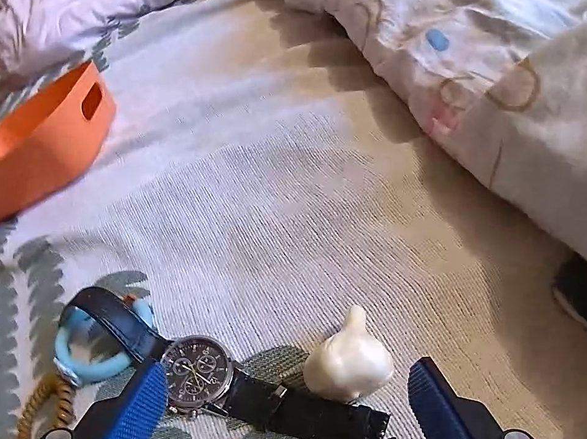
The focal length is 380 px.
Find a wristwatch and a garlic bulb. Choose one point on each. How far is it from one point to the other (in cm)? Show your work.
Wristwatch: pixel (206, 379), depth ~ 16.6 cm
Garlic bulb: pixel (350, 364), depth ~ 13.1 cm
Difference in the image plane ~ 6.1 cm
Depth difference = 16.6 - 13.1 = 3.5 cm
Distance = sqrt(difference in the image plane**2 + depth difference**2) = sqrt(6.1**2 + 3.5**2) = 7.0 cm
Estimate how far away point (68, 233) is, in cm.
24.4
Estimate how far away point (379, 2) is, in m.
0.254
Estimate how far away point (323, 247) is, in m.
0.209
